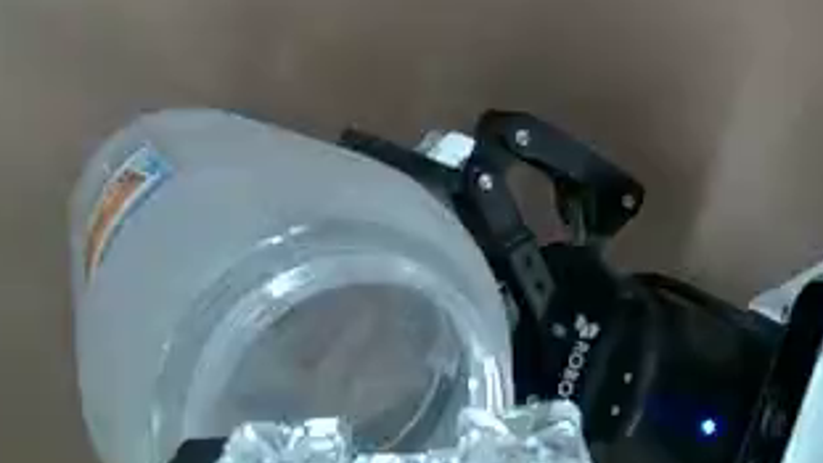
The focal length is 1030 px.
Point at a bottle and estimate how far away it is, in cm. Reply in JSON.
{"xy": [265, 279], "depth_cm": 17.8}
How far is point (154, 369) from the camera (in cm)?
17.9
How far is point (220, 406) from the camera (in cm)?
17.4
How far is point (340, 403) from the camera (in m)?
0.188
